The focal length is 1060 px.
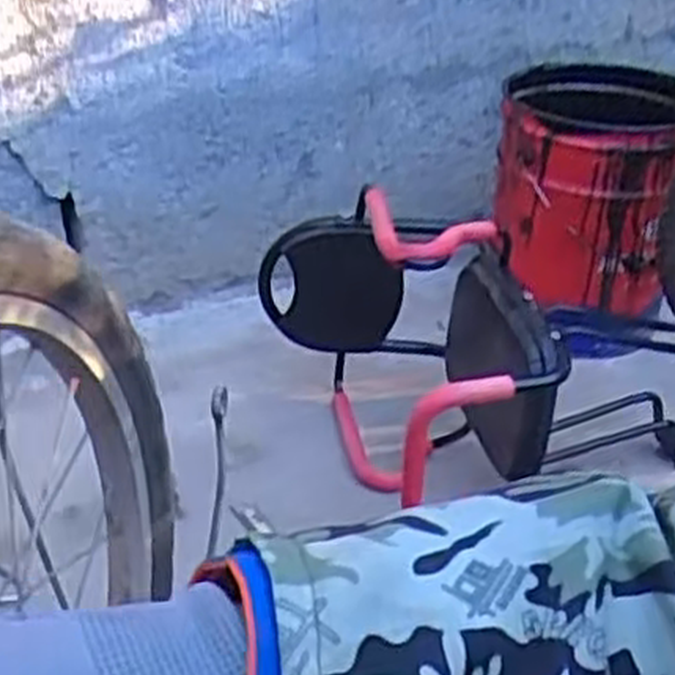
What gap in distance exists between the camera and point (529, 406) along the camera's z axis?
1095 mm

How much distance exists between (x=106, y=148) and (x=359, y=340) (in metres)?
0.451

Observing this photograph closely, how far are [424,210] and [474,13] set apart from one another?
31.3 centimetres

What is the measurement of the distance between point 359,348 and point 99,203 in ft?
1.412

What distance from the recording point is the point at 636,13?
1820mm

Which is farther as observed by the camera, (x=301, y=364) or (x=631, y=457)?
(x=301, y=364)

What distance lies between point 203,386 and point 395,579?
112.0 centimetres

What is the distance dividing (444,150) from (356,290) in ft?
1.553

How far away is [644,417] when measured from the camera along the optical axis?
131.2cm

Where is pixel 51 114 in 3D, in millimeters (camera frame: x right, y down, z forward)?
(-381, -296, 1434)

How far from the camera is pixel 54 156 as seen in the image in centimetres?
145.8

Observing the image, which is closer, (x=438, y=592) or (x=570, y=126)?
(x=438, y=592)

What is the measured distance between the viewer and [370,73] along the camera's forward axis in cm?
162.8

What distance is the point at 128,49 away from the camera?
1.456 m

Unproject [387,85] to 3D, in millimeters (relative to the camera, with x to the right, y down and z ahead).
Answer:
(77, -383, 1650)

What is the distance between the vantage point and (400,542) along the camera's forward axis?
0.323m

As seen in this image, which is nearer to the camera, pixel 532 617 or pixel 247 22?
pixel 532 617

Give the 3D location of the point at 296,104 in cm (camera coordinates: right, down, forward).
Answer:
(-6.0, -34.1, 158.4)

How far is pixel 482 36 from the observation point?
5.572 ft

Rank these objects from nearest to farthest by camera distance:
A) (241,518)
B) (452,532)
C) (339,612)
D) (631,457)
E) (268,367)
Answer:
1. (339,612)
2. (452,532)
3. (241,518)
4. (631,457)
5. (268,367)

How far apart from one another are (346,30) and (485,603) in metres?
1.376

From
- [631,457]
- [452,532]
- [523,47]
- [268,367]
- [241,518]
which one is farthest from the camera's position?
[523,47]

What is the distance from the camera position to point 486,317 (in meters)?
1.351
